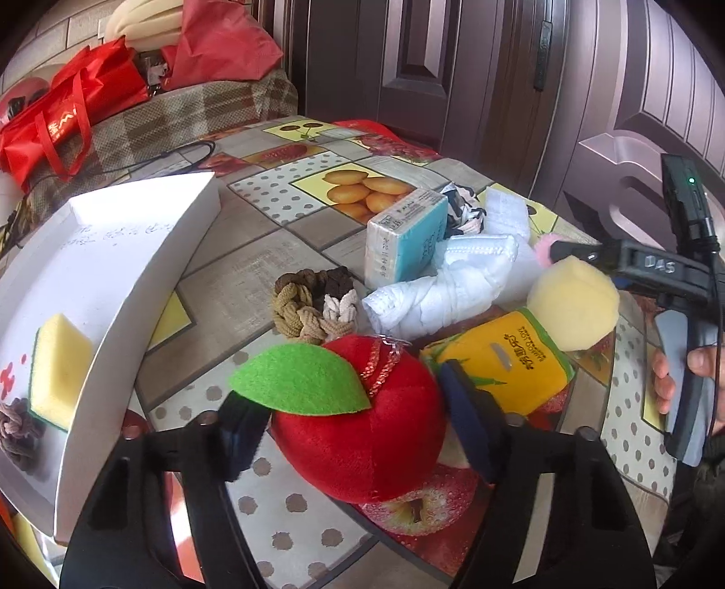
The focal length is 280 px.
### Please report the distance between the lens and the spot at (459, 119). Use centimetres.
53.5 centimetres

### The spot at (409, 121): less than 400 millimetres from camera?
nope

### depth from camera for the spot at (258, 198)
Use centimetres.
26.6 centimetres

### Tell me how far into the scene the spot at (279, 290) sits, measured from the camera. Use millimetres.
152 millimetres

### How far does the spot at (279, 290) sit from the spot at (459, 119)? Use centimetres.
63.3 centimetres

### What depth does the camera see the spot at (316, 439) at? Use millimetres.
77 millimetres

